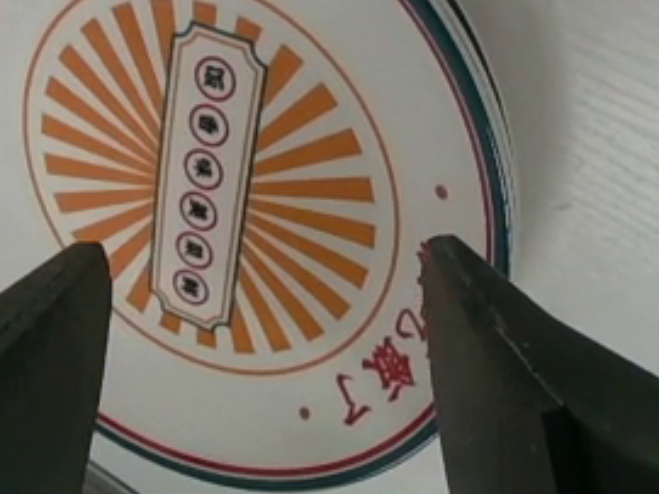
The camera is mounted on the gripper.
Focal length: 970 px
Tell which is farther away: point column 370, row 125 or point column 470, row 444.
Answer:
point column 370, row 125
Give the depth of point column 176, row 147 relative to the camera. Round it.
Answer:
25 cm
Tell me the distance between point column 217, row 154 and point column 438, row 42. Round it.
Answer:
7 cm
